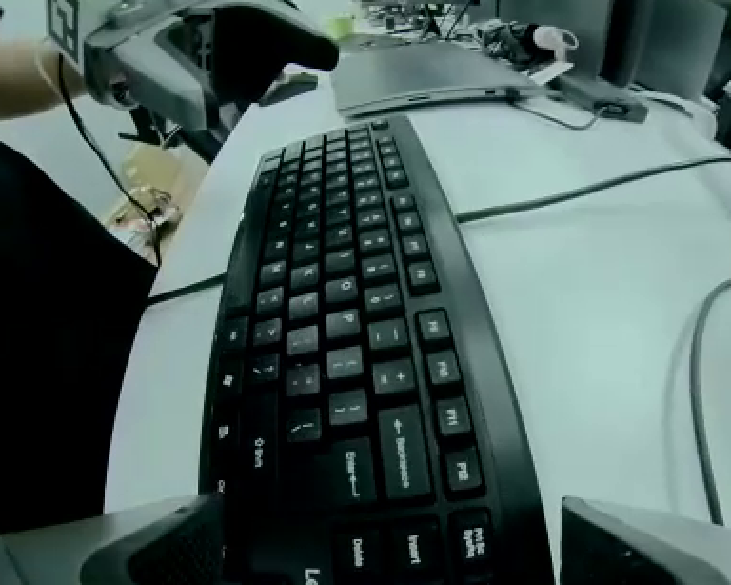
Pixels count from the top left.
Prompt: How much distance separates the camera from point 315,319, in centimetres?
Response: 13.7cm, roughly.

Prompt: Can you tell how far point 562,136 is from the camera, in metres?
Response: I'd estimate 0.260m.

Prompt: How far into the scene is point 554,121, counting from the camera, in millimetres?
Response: Roughly 285mm from the viewpoint.

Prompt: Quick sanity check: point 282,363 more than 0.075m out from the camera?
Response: Yes.

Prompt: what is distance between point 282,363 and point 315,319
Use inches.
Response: I'd say 1.0in.

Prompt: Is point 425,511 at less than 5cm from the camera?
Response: No.

